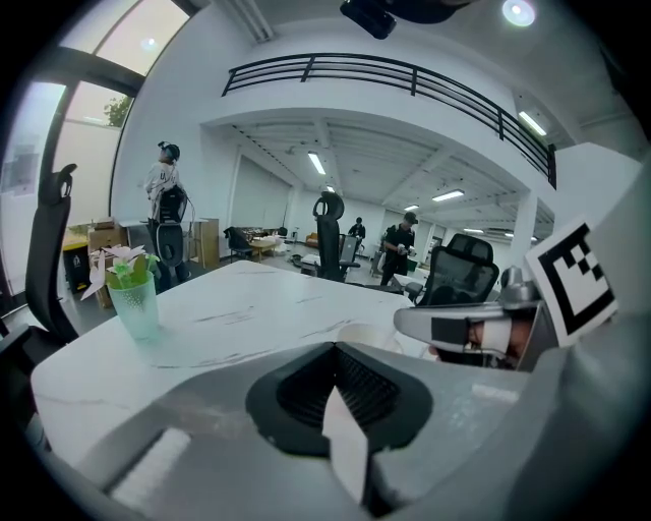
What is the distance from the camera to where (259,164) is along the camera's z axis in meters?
3.463

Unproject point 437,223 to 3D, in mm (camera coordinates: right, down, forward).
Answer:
(3809, -1411, 4625)

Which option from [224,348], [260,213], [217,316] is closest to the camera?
[224,348]

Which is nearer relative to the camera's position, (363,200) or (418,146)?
(418,146)

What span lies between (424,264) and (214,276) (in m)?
5.863

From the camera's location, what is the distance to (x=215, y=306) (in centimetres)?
30.8

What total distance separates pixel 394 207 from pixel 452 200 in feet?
6.023

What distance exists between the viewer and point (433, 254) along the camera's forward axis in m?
1.029

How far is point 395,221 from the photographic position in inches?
193.48

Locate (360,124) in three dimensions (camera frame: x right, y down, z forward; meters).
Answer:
(0.480, -2.093, 1.821)

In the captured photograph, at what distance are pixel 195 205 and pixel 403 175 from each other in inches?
173.68

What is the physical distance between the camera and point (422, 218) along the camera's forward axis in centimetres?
468.5

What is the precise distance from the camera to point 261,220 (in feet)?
14.455

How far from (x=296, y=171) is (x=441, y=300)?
212.44 inches

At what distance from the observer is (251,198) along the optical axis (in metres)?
3.688

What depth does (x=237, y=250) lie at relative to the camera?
2.917 metres

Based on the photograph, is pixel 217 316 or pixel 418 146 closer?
pixel 217 316

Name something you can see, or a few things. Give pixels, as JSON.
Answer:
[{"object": "green cup", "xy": [133, 300]}, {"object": "thin white straw", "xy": [345, 444]}]
